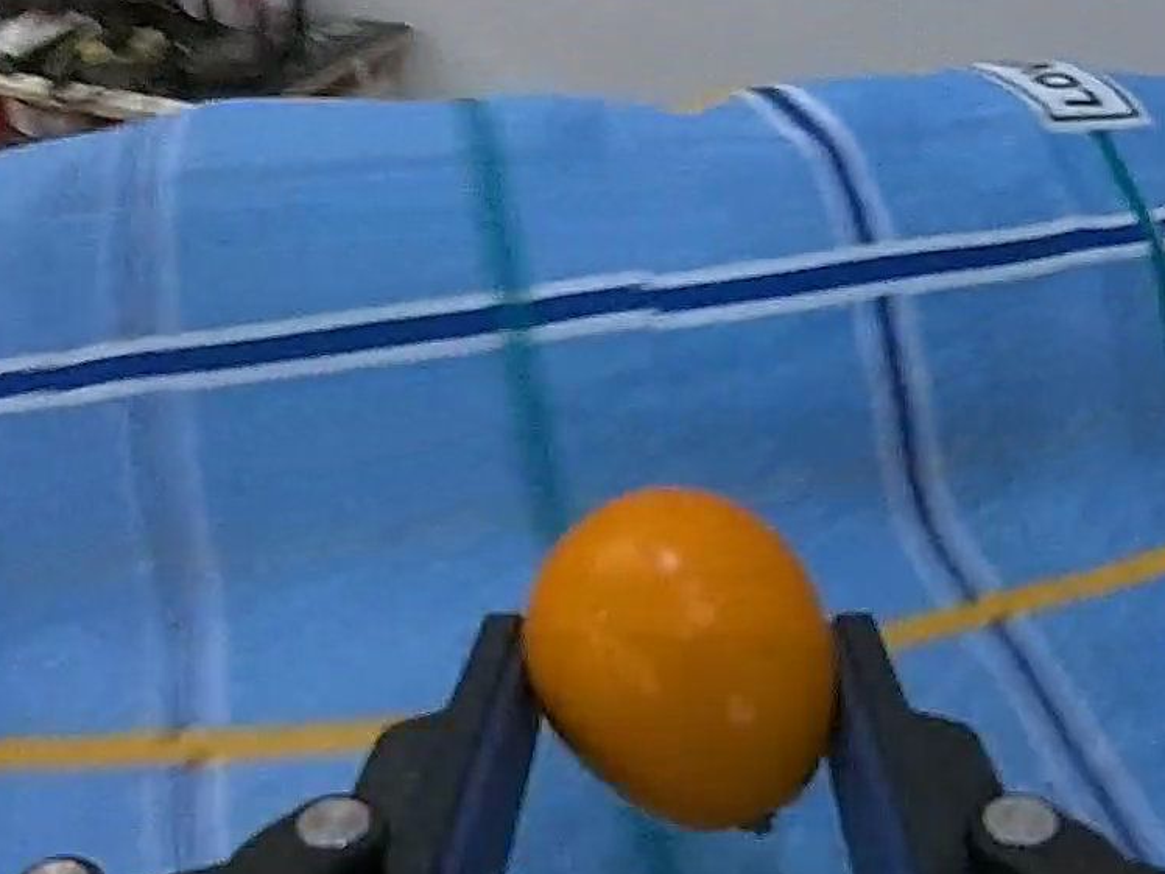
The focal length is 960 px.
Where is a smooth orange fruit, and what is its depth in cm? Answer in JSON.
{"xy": [673, 627], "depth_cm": 9.9}
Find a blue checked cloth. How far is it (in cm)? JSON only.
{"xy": [154, 422], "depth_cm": 17.6}
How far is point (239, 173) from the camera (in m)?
0.193
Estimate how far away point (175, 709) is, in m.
0.160
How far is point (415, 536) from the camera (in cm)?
18.1
